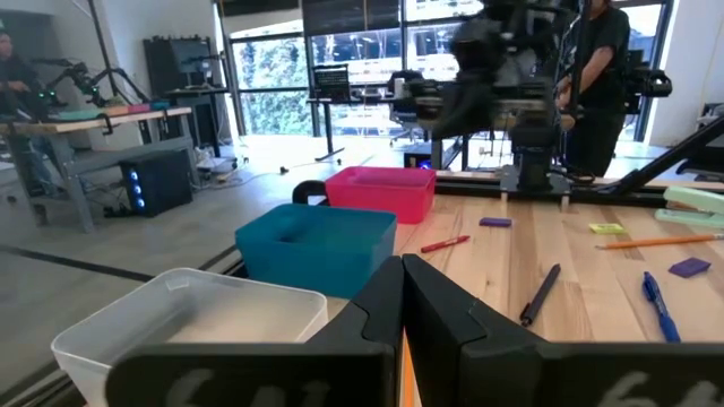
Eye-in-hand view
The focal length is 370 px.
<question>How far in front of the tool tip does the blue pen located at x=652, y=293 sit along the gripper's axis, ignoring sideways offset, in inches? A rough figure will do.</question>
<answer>10 in ahead.</answer>
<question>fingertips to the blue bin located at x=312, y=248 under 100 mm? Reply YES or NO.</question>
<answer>NO</answer>
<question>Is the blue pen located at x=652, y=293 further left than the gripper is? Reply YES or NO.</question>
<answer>NO</answer>
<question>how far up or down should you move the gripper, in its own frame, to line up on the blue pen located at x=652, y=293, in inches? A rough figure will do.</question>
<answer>The up/down offset of the blue pen located at x=652, y=293 from the tool axis, in the gripper's own frame, is 7 in down.</answer>
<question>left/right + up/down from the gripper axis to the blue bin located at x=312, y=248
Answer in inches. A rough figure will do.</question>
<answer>Shift 3 in to the left and 5 in down.</answer>
